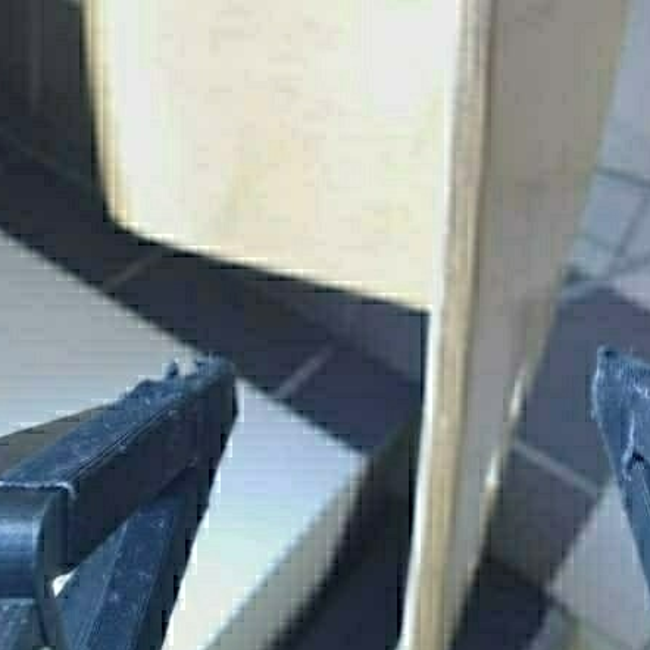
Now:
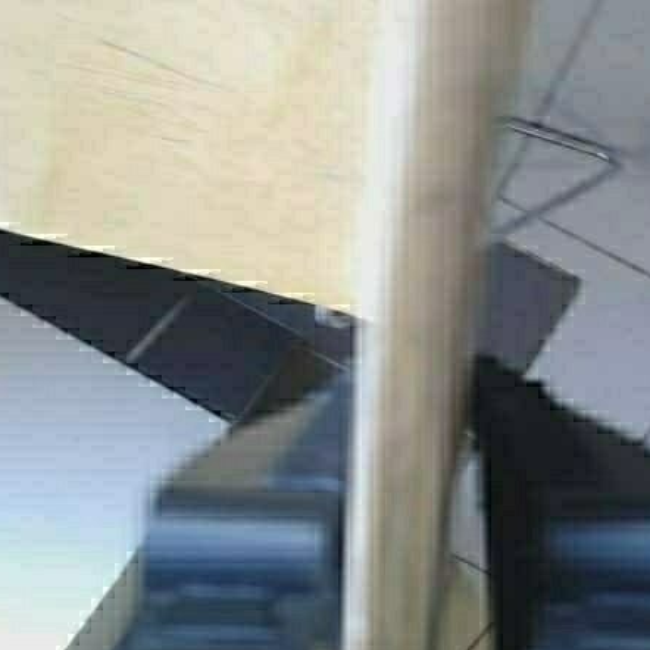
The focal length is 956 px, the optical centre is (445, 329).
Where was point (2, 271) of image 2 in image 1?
[178, 312]
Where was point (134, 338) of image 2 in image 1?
[287, 374]
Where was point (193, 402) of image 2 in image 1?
[335, 437]
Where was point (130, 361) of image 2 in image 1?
[282, 395]
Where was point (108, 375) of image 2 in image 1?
[262, 405]
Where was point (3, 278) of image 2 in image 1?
[179, 319]
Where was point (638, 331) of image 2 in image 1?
out of view
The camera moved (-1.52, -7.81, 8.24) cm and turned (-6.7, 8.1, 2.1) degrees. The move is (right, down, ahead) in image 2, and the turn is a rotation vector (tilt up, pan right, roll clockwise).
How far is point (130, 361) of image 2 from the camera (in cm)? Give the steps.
In image 1: (282, 395)
Lens distortion: small
With the camera's turn undone = (282, 395) rotated by (6.7, -8.1, -2.1) degrees = (139, 292)
Parallax in y = 292 - 361 = -69 px
Pixels from centre = 292 - 329 = -37 px
Depth = (focal length × move down - pixels from centre × move ahead) / parallax = (956 × (-7.81) - (-37) × 8.24) / (-69) = (-7466.36 - (-304.88)) / (-69) = -7161.48 / (-69) = 103.8 cm
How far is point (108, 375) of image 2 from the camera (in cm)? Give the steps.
In image 1: (262, 405)
Lens distortion: small
With the camera's turn undone = (262, 405) rotated by (6.7, -8.1, -2.1) degrees = (119, 303)
Parallax in y = 303 - 375 = -72 px
Pixels from centre = 303 - 329 = -26 px
Depth = (focal length × move down - pixels from centre × move ahead) / parallax = (956 × (-7.81) - (-26) × 8.24) / (-72) = (-7466.36 - (-214.24)) / (-72) = -7252.12 / (-72) = 100.7 cm
